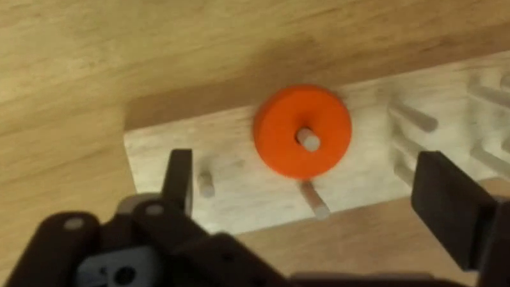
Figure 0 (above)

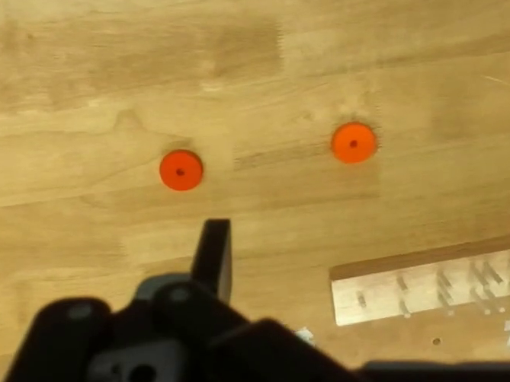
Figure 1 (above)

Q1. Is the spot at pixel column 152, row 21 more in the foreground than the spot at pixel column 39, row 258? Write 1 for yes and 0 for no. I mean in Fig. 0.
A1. 0

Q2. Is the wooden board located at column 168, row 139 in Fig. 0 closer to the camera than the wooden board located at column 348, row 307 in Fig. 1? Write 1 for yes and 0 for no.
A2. 1

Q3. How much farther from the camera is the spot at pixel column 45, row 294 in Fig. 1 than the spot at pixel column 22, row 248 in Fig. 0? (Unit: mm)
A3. 349 millimetres

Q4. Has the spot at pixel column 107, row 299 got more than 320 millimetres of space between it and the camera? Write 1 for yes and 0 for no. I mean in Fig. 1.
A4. 1

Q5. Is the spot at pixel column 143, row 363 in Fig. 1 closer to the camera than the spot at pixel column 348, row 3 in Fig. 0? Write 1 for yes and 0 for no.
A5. 1

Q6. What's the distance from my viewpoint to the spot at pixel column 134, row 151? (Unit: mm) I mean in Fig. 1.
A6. ~495 millimetres

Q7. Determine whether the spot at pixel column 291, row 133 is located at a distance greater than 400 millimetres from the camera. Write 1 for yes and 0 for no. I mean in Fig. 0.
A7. 0

